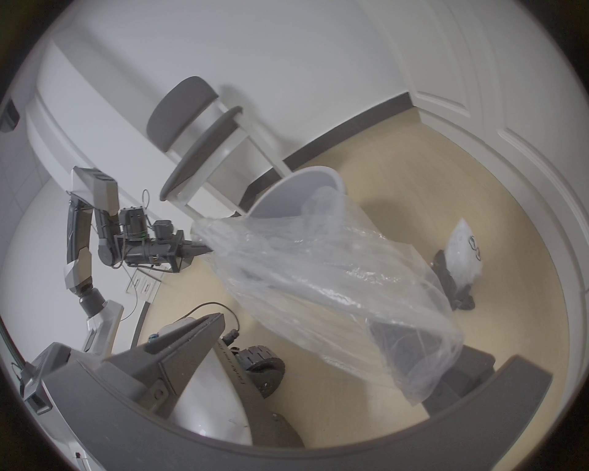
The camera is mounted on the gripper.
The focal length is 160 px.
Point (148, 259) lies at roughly 27 cm from the camera.
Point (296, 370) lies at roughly 30 cm from the camera.
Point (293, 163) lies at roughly 95 cm from the camera.
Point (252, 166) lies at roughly 99 cm from the camera.
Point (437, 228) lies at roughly 28 cm from the camera.
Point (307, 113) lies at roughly 70 cm from the camera.
